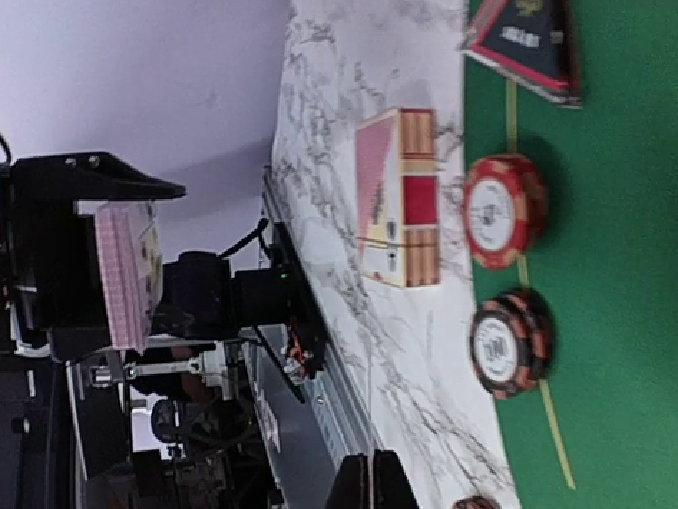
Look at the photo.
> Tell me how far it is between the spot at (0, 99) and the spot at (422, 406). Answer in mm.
600
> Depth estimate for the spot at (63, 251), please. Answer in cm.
24.4
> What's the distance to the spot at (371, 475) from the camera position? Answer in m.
0.087
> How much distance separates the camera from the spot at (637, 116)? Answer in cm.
12.3
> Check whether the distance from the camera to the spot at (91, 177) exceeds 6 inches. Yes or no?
Yes.
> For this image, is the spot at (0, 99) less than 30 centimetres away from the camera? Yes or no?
No.
